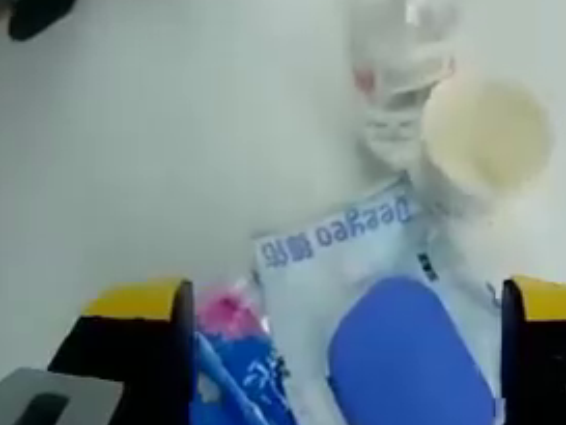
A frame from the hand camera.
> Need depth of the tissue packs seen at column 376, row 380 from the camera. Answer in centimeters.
21.4 centimeters
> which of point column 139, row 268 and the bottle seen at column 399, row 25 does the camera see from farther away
Point column 139, row 268
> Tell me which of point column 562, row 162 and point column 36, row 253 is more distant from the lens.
Point column 36, row 253
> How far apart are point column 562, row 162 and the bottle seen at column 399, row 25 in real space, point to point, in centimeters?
17.1 centimeters
